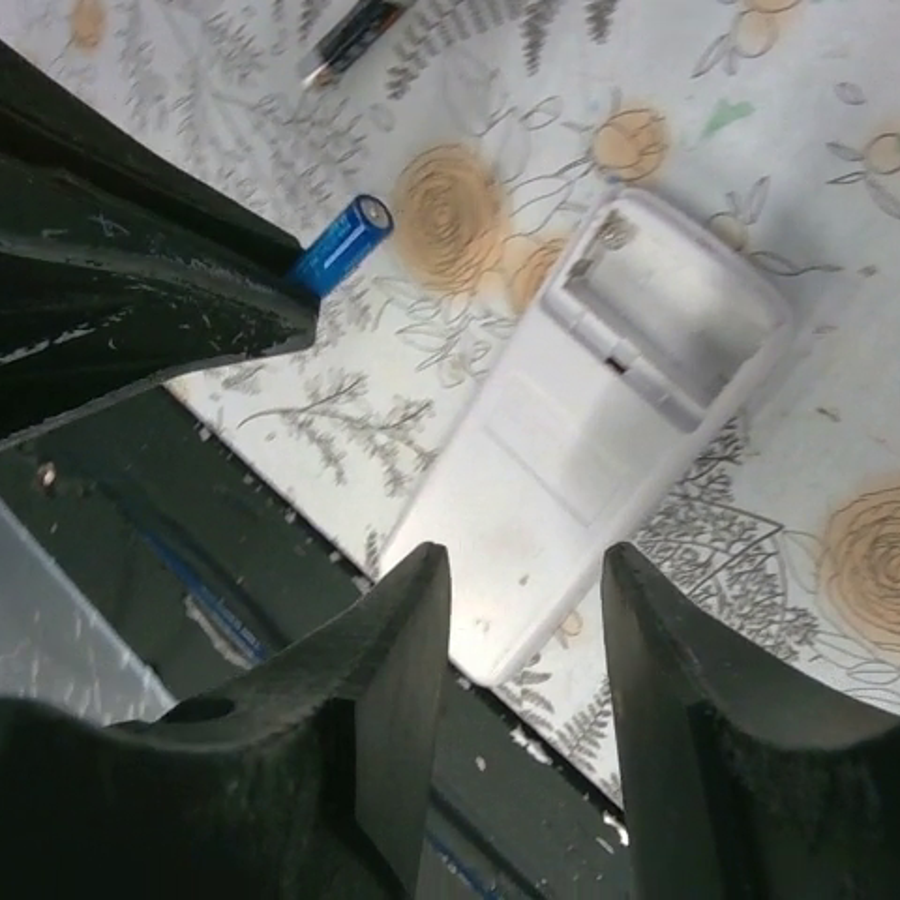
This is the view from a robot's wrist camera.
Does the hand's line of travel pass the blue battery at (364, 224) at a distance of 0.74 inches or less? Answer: nope
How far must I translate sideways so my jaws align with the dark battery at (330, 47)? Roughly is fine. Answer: 2 inches to the left
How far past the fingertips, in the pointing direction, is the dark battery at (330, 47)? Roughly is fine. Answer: around 6 inches
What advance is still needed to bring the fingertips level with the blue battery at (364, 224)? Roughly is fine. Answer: around 2 inches
